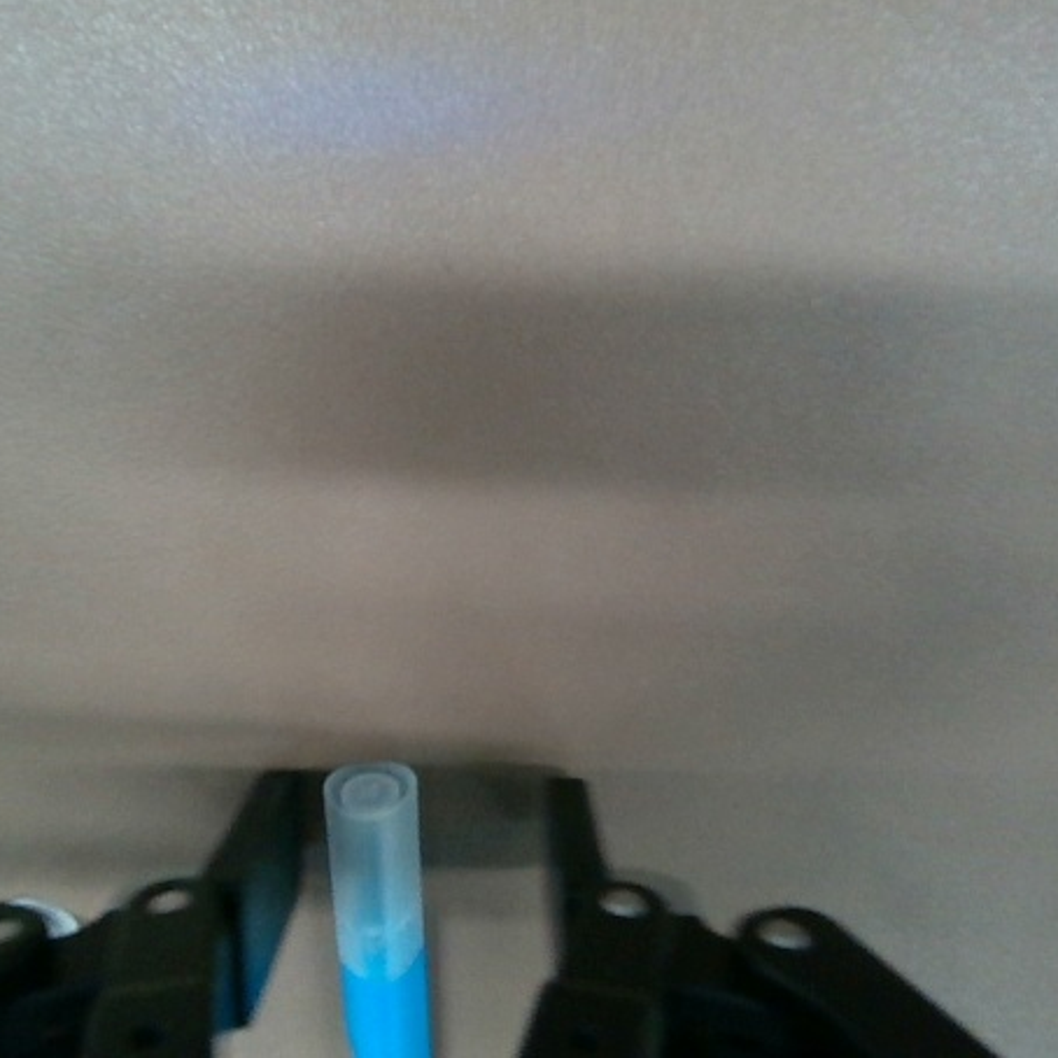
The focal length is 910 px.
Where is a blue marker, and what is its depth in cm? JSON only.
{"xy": [376, 965], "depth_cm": 15.5}
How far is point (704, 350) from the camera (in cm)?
13.4
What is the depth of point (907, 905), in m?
0.169
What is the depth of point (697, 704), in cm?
15.3
